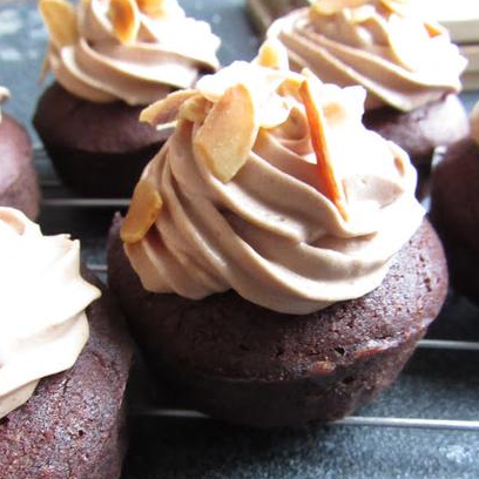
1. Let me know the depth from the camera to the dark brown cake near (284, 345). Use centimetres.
The depth is 22.2 centimetres.
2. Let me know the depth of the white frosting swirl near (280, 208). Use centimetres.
The depth is 21.6 centimetres.
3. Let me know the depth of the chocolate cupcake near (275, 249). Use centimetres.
The depth is 21.5 centimetres.
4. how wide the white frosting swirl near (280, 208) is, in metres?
It's about 0.059 metres across.
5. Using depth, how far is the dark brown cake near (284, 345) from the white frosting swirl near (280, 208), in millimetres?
Looks like 28 millimetres.
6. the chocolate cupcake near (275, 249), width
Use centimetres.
The chocolate cupcake near (275, 249): about 6.6 centimetres.
